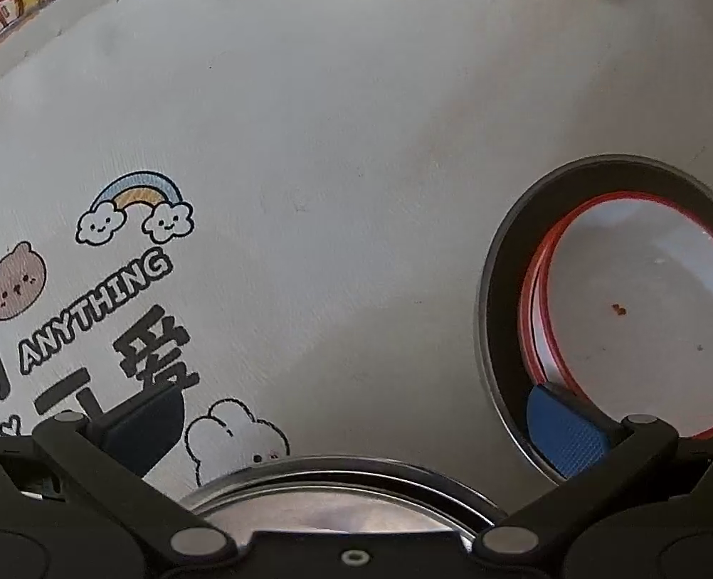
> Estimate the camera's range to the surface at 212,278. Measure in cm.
22.5 centimeters
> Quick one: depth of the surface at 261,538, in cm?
6.3 centimeters
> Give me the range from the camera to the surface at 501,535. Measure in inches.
2.5 inches
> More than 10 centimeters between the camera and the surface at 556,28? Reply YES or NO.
YES
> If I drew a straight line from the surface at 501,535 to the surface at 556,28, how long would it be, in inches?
11.2 inches
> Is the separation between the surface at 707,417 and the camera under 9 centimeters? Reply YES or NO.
NO
